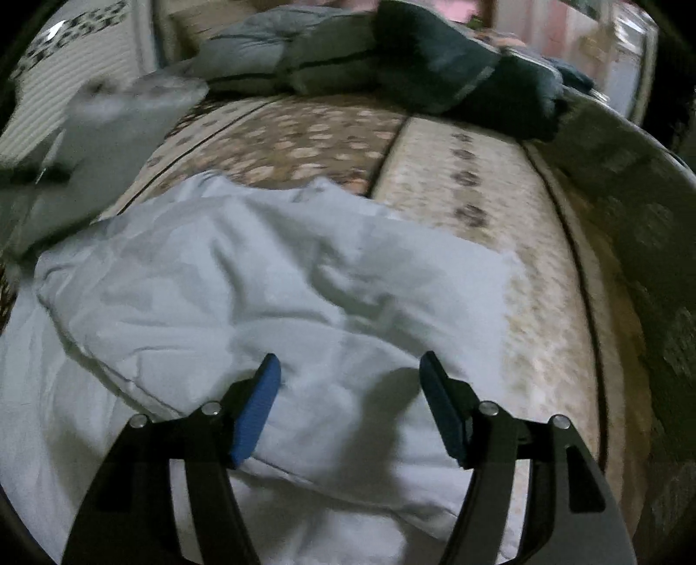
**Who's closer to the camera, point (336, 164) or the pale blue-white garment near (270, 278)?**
the pale blue-white garment near (270, 278)

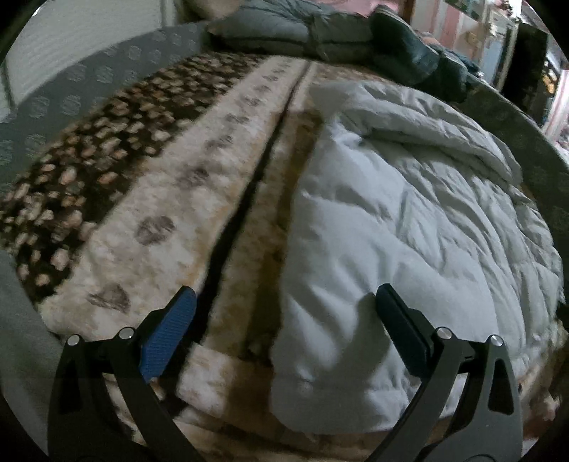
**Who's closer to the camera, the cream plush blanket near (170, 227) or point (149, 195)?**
the cream plush blanket near (170, 227)

